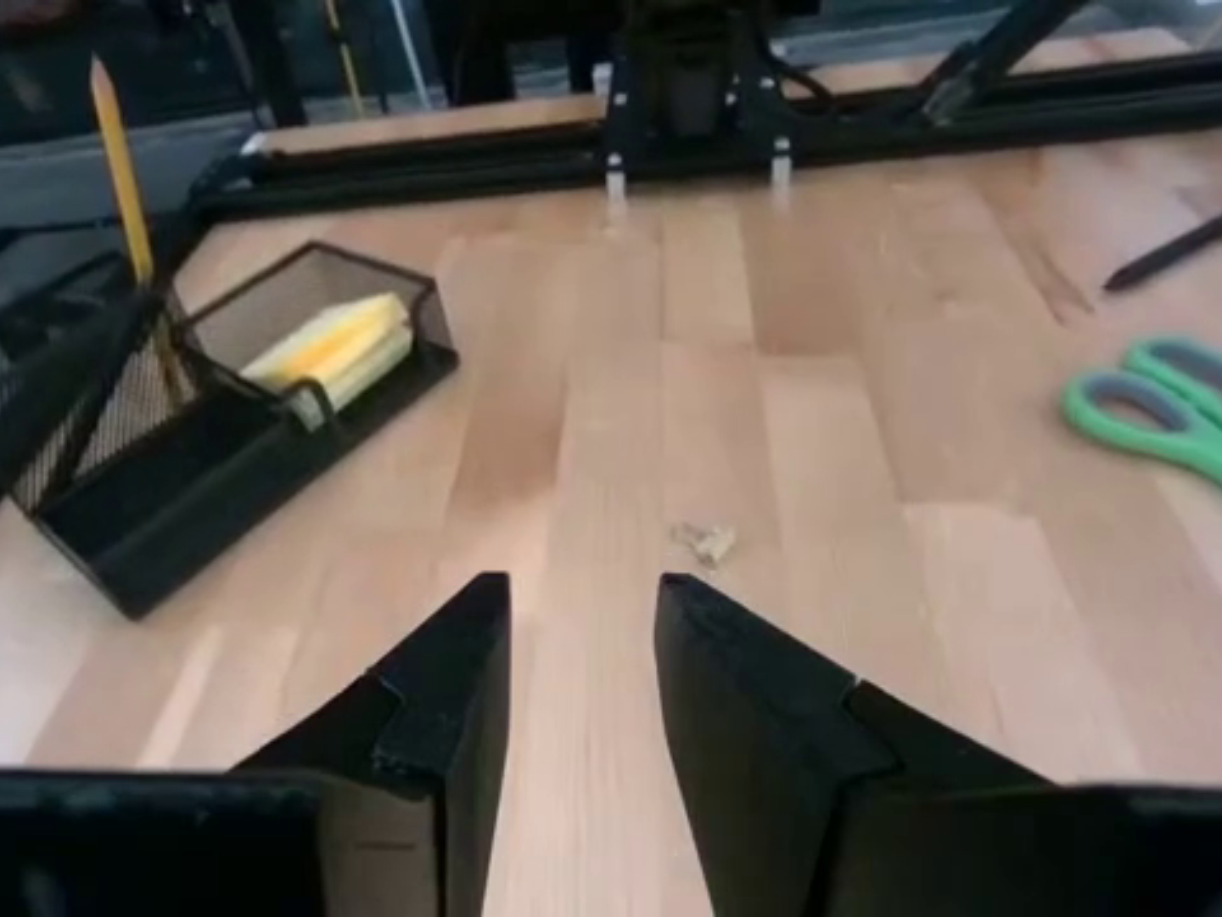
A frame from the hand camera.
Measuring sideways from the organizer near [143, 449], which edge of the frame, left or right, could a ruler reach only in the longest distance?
right

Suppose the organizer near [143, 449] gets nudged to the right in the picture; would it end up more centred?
yes

